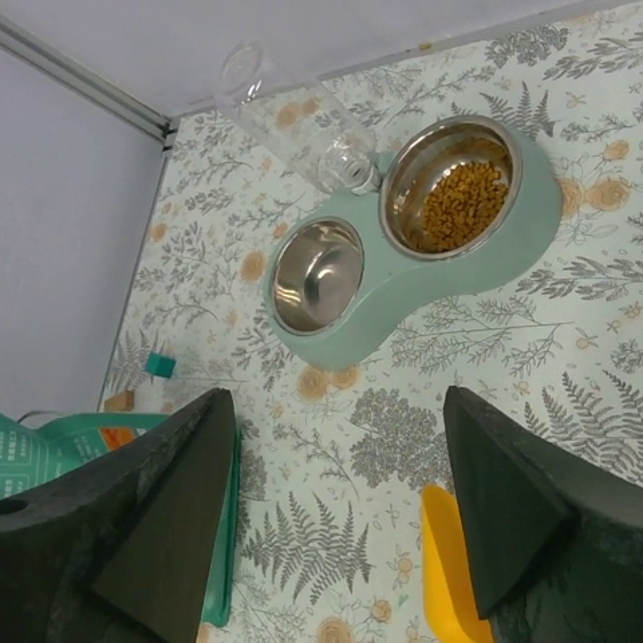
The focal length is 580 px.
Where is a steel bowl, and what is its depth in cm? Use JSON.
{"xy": [464, 139], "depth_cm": 51.3}
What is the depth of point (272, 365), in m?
0.64
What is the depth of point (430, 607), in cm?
40.9
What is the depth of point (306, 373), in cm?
60.5
